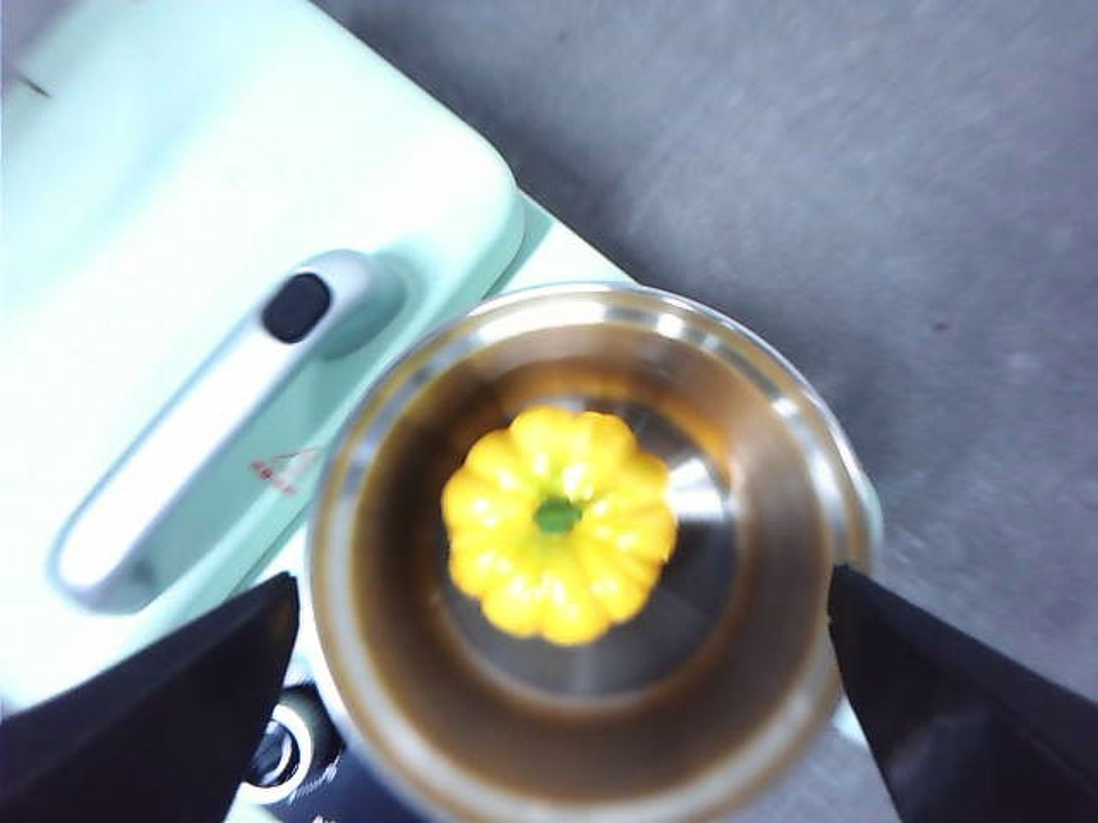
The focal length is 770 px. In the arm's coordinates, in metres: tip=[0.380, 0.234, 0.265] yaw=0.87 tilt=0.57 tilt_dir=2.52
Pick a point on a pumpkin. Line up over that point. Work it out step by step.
Pumpkin: pixel (558, 523)
Spot straight below the gripper: (583, 580)
Error right in the image ≈ -0.008 m
Error up in the image ≈ 0.018 m
Image right, in the arm's axes = (cos(yaw), sin(yaw)) = (cos(0.87), sin(0.87)) = (0.645, 0.764)
Image up, in the arm's axes = (-sin(yaw), cos(yaw)) = (-0.764, 0.645)
Move = error right × image right + error up × image up = -0.008 × (0.645, 0.764) + 0.018 × (-0.764, 0.645) = (-0.019, 0.005) m
Target = tip + move = (0.380, 0.234) + (-0.019, 0.005) = (0.361, 0.239) m
Length of the move = √((-0.019)² + 0.005²) = 0.01965 m
Lined up before moving (within 0.02 m)? 0.01965 < 0.02, so yes
